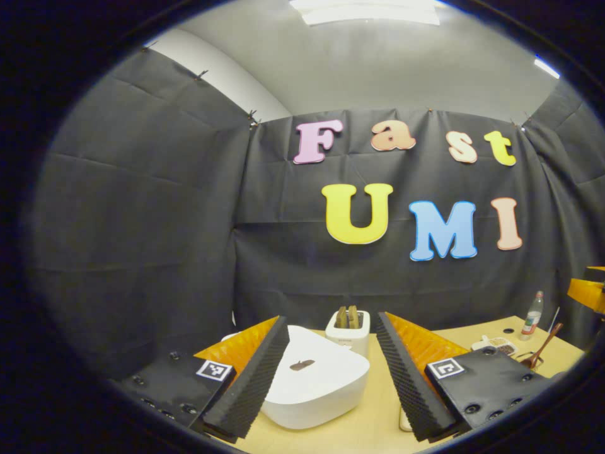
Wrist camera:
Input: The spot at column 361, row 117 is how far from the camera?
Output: approximately 1.037 meters
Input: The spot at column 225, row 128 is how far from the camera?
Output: approximately 1.092 meters
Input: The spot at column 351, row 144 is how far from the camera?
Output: approximately 1.016 meters
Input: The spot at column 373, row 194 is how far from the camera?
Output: approximately 0.911 meters
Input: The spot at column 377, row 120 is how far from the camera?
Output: approximately 0.991 meters
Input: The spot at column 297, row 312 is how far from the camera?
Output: approximately 0.948 meters
